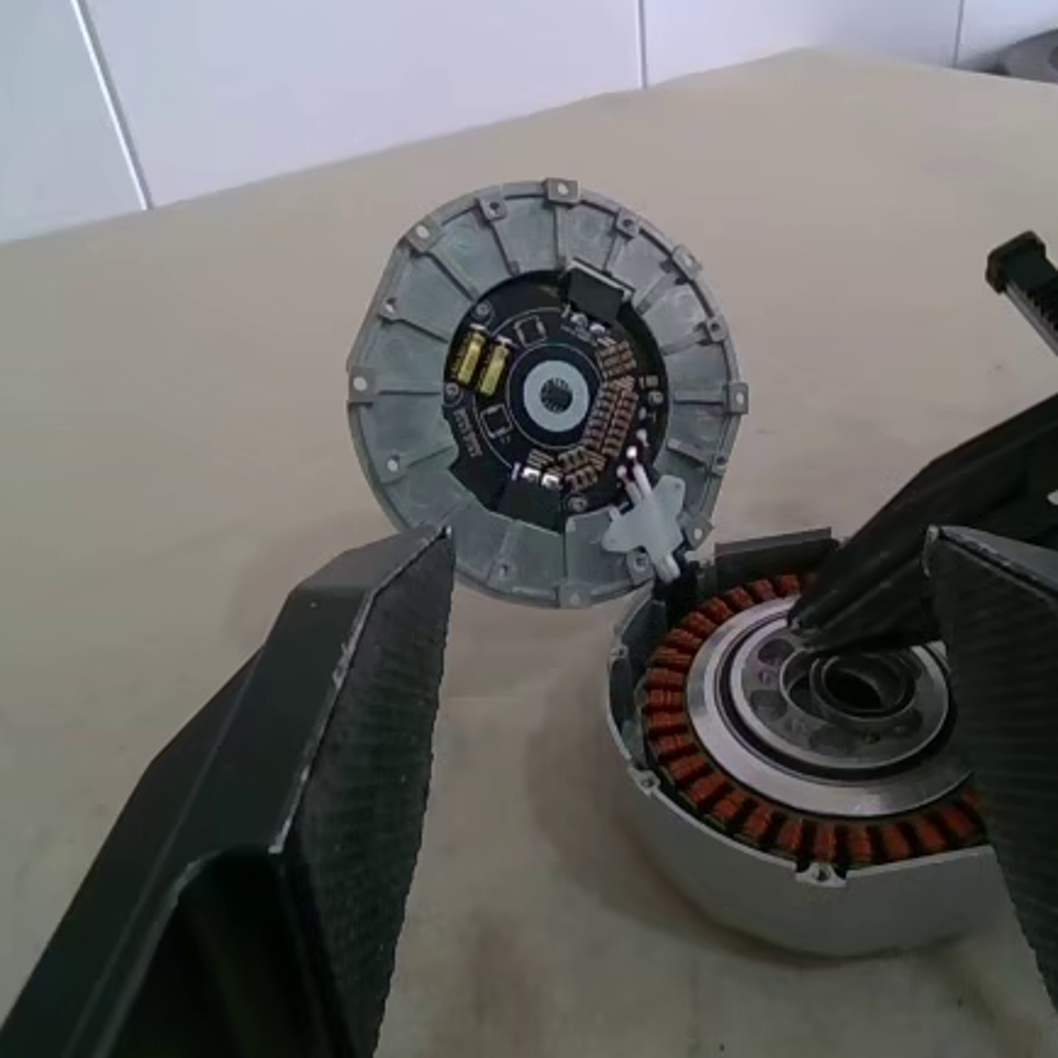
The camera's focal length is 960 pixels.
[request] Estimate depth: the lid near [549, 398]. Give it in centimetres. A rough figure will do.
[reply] 18 cm
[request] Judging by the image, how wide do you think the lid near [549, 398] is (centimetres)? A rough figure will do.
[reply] 8 cm
